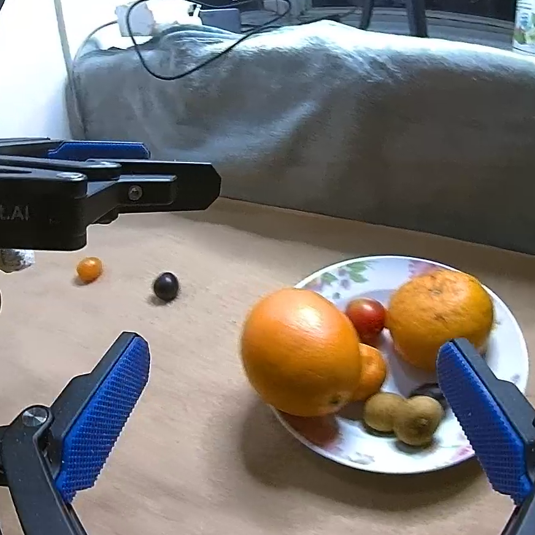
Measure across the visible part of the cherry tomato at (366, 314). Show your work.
Real size ~ 3.0 cm
Edges: (357, 299), (379, 334)
Apparent size = sqrt((379 - 357)**2 + (334 - 299)**2) = 41 px
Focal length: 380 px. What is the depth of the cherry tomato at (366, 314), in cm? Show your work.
Depth = focal length * real size / apparent size = 380 * 3.0 / 41 = 27.8 cm
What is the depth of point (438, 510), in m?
0.159
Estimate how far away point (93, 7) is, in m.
0.463
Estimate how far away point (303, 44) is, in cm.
31.1
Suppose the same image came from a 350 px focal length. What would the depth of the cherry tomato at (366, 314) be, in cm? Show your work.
Depth = focal length * real size / apparent size = 350 * 3.0 / 41 = 25.6 cm
